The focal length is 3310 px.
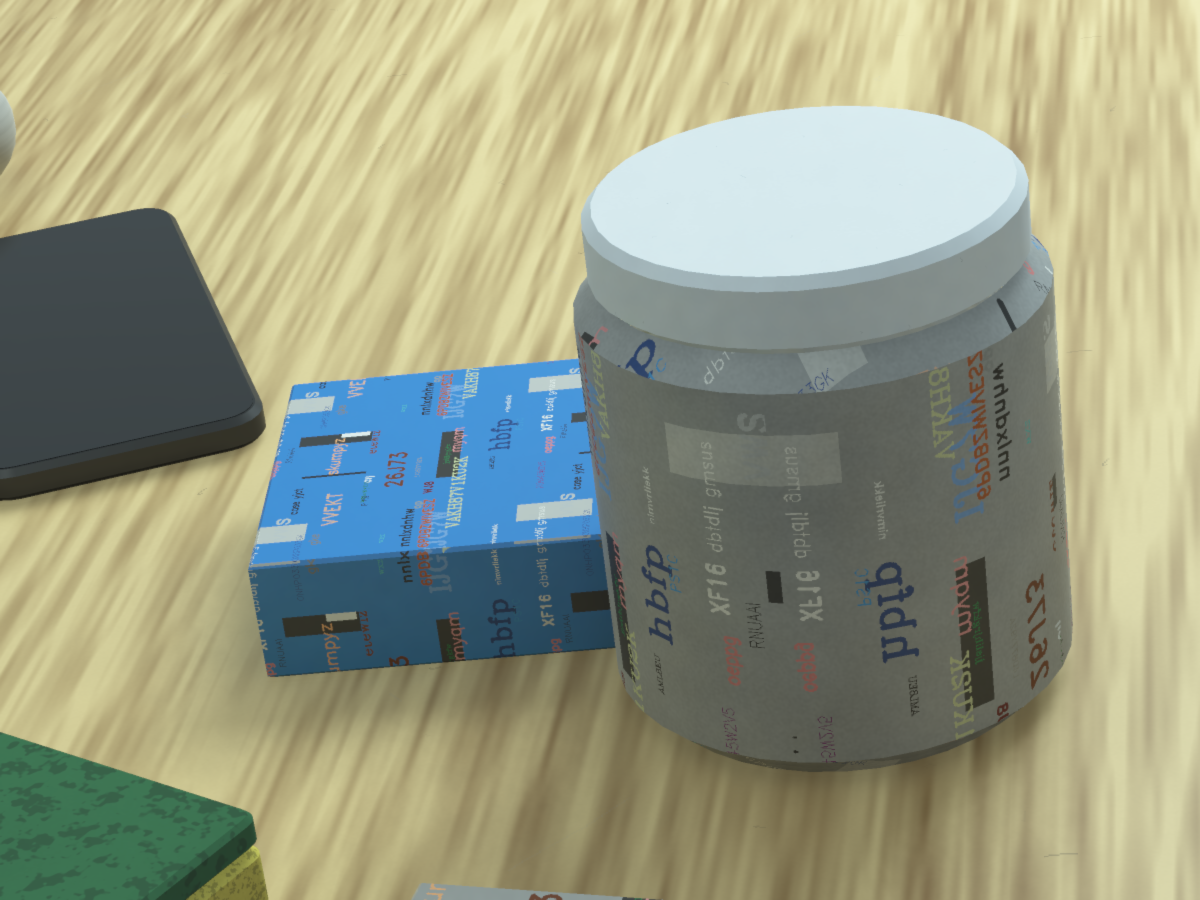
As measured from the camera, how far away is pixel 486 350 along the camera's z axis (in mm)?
800

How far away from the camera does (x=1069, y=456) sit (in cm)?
71.8

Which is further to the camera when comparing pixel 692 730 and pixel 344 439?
pixel 344 439

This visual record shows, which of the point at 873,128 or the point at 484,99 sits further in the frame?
the point at 484,99

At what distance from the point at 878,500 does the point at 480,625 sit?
0.365 ft

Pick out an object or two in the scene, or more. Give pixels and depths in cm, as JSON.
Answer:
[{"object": "box", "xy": [431, 522], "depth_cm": 66.8}]

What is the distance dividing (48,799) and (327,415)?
0.171m

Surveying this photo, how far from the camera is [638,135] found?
91.3 centimetres

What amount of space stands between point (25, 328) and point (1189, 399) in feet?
0.944

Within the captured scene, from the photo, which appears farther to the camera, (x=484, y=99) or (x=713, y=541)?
(x=484, y=99)

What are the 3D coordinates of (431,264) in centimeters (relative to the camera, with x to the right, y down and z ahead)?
(-4.3, -4.8, 85.0)

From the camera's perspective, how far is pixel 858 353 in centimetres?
57.7

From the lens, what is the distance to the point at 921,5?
97.9 cm

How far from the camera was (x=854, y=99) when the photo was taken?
0.918 metres

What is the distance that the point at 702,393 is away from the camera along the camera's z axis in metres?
0.581

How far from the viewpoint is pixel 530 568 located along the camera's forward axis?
0.659m

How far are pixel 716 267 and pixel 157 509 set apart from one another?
0.210 meters

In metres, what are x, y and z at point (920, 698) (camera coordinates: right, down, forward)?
(0.059, 0.045, 0.605)
